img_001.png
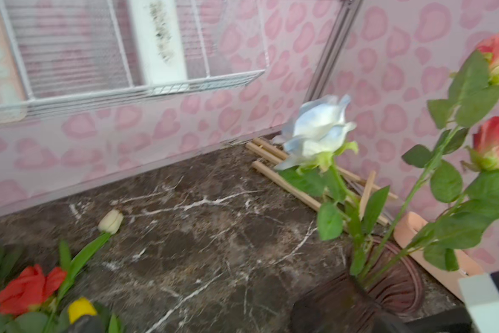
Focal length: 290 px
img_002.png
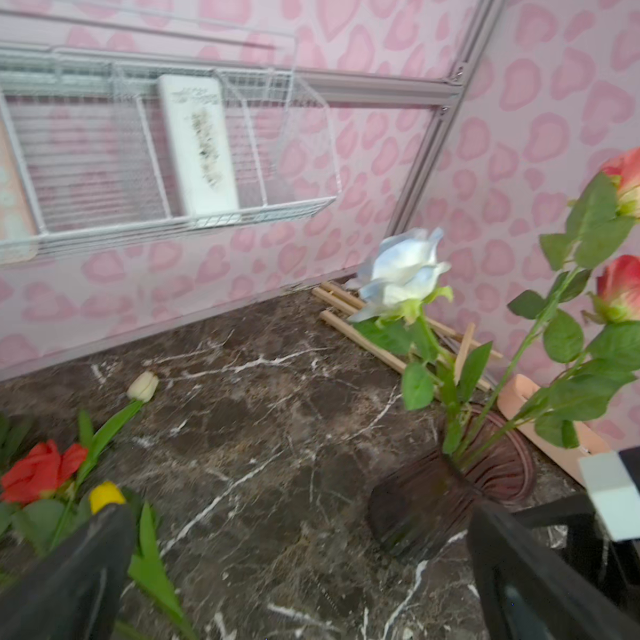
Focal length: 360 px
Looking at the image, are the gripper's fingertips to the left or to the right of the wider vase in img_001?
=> left
